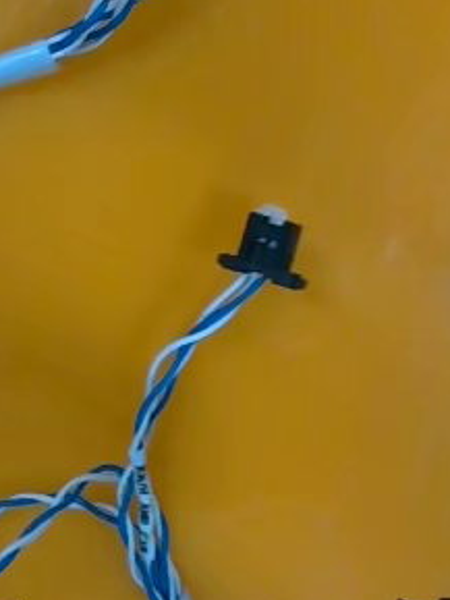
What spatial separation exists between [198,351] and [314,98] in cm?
4.9

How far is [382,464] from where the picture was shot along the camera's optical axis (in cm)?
15.3

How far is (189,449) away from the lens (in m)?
0.151

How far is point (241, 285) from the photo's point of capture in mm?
143

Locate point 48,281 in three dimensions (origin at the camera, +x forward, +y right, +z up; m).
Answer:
(0.143, -0.031, 0.003)

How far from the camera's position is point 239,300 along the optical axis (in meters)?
0.143

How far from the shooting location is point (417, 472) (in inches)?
6.07

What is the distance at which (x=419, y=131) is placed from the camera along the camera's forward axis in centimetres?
14.1

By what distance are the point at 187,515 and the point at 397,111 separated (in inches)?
3.22

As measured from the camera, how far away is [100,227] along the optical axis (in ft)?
0.465

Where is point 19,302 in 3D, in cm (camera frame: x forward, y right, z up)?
(14.4, -3.6, 0.0)

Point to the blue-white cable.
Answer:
(164,576)

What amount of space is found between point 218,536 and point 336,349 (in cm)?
4.1

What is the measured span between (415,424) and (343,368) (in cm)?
1.7

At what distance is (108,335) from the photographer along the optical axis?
0.146 m
